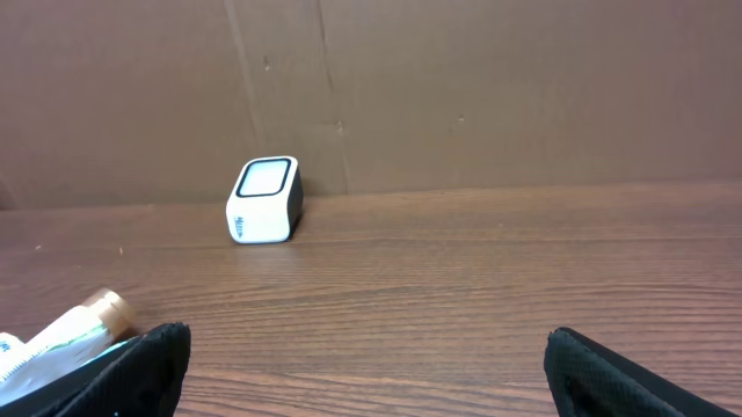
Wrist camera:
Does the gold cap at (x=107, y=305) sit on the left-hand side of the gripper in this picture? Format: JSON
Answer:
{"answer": true}
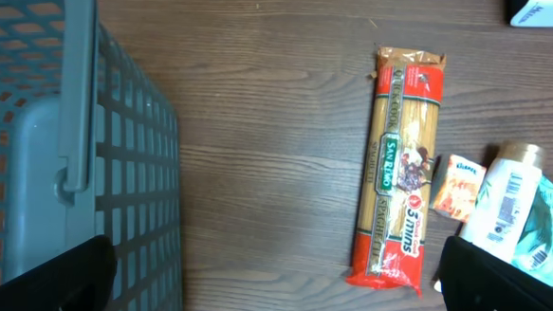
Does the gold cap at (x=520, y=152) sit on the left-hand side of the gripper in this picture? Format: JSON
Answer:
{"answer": false}
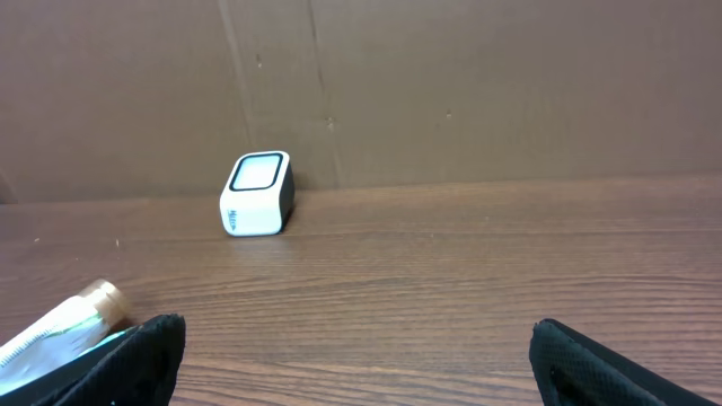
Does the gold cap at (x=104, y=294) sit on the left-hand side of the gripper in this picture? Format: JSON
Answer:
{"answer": true}
